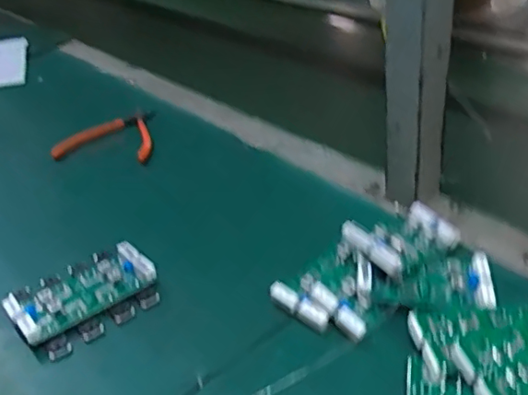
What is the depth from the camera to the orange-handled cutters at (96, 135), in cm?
72.0
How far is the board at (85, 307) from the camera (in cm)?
46.7
